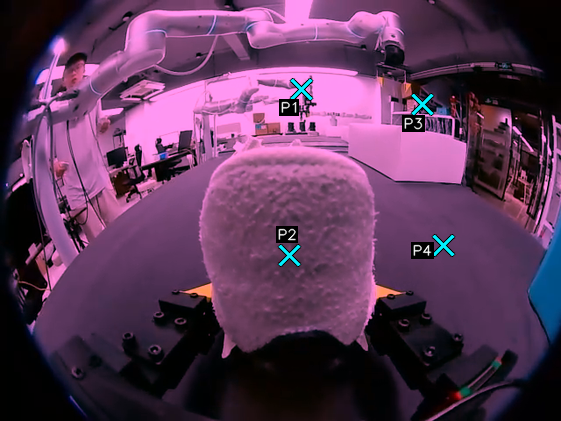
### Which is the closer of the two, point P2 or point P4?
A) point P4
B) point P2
B) point P2

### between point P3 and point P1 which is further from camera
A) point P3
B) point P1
A) point P3

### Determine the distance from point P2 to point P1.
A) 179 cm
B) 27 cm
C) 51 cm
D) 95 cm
A) 179 cm

